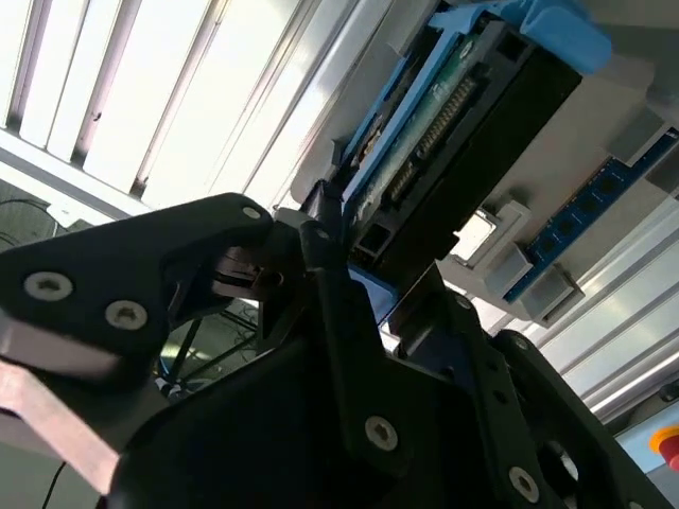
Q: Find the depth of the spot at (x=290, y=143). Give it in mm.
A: The spot at (x=290, y=143) sits about 260mm away.
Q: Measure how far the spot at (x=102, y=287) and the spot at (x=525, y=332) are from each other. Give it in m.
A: roughly 0.331m
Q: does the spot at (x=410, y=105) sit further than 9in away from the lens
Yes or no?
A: no
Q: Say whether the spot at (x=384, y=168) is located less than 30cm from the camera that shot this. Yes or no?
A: yes
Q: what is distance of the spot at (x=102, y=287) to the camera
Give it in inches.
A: It's roughly 2.7in from the lens.
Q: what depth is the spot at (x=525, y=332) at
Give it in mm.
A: Somewhere near 335mm.
